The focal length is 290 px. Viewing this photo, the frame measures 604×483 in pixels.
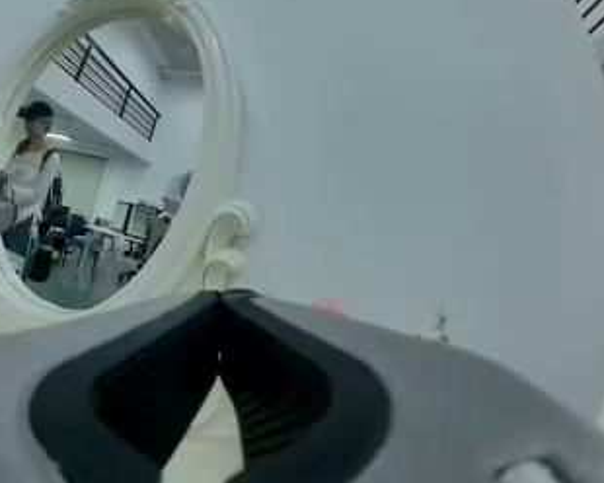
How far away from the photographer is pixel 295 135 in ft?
1.30

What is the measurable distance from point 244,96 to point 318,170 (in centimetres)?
15.3

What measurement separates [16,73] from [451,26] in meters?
0.86

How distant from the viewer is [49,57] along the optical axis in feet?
1.20

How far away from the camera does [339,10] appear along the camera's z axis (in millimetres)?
405

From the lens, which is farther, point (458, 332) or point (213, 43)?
point (458, 332)

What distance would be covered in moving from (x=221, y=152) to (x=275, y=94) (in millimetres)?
123

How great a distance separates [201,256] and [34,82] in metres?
0.52

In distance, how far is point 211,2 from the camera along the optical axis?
1.244ft

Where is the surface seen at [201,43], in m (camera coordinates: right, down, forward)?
(-0.145, -0.299, 0.361)

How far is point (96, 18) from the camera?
14.43 inches

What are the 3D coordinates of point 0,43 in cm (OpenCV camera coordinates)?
(-68.3, -40.7, 33.6)

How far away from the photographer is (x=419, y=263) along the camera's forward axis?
16.27 inches

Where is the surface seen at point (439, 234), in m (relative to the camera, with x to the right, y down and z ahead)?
(0.189, -0.002, 0.418)

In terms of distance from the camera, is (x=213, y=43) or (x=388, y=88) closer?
(x=213, y=43)

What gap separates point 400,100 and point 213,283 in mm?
373

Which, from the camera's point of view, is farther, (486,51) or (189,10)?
(486,51)

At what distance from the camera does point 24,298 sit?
36.6 centimetres

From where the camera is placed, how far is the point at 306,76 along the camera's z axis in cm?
39.8

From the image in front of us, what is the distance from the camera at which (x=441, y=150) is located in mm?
421

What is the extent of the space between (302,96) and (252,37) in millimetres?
135
